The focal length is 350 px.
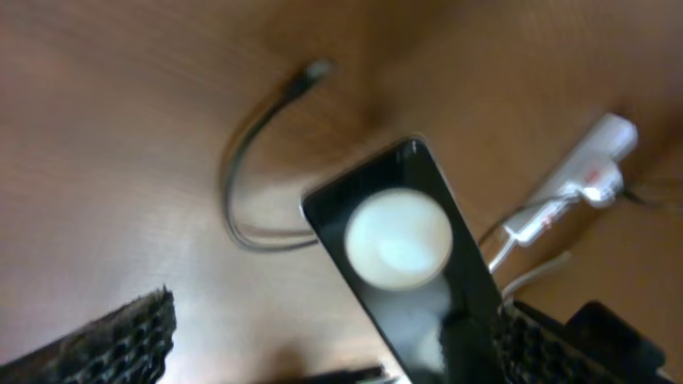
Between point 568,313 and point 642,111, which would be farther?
point 568,313

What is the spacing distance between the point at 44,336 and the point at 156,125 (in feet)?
0.567

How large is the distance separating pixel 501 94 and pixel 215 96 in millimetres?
251

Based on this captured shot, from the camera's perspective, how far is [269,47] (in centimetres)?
18.7

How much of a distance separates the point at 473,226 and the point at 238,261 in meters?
0.313

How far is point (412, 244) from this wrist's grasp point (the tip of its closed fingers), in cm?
9.5

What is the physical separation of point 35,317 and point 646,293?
0.949 metres

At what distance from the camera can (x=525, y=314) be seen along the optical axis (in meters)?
0.087

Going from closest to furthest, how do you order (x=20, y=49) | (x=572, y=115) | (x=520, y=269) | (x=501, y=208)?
(x=20, y=49), (x=572, y=115), (x=501, y=208), (x=520, y=269)

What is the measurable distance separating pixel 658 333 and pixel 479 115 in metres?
0.687

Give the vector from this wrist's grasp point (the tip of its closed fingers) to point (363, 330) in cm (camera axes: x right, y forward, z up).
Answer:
(3.1, 39.8, -16.2)

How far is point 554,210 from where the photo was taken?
1.639ft

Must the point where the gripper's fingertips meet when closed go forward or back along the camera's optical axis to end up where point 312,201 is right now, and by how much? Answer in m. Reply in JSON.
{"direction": "forward", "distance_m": 0.101}

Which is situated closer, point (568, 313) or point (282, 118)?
point (282, 118)

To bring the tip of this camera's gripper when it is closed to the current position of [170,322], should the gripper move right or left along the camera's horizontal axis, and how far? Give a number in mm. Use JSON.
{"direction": "left", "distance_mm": 46}

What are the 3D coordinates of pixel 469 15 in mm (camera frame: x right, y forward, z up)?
(89, 241, 124)

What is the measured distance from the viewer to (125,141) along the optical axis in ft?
0.591

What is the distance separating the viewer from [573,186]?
47.0 centimetres

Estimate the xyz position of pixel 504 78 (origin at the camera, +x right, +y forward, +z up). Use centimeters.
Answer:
(14.2, 30.2, 10.0)

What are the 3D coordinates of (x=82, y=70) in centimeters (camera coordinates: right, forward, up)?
(-11.6, 15.3, 5.4)

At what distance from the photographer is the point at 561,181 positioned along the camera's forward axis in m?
0.478

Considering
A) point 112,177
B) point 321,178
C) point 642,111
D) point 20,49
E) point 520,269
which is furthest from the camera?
point 520,269

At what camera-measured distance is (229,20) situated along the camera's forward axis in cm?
17.0

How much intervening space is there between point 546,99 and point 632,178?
51.0 cm

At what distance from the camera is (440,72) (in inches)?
10.25

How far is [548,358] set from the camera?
7.7cm

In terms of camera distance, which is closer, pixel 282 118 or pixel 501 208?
pixel 282 118
